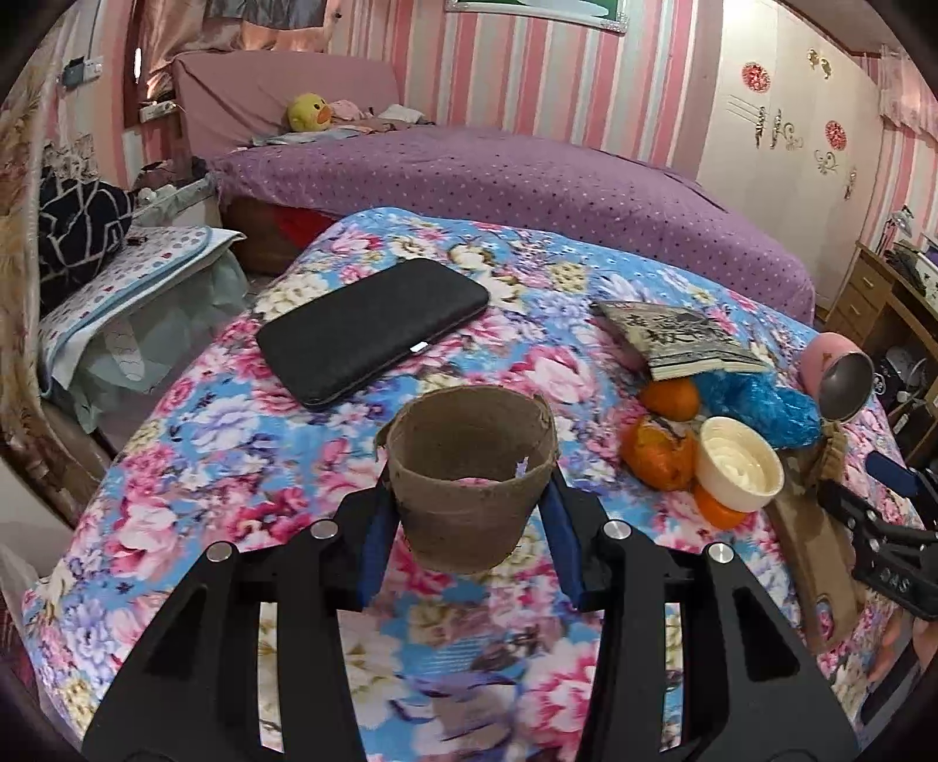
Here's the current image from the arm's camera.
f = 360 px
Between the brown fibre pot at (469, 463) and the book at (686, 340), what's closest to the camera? the brown fibre pot
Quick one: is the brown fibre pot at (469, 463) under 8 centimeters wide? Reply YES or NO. YES
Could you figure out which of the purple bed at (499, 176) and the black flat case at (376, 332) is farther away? the purple bed
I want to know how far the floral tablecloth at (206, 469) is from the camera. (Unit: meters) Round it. 0.14 meters
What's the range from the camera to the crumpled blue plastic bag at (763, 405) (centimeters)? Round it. 16 centimeters
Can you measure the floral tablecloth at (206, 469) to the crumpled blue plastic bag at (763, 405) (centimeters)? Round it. 31 centimeters
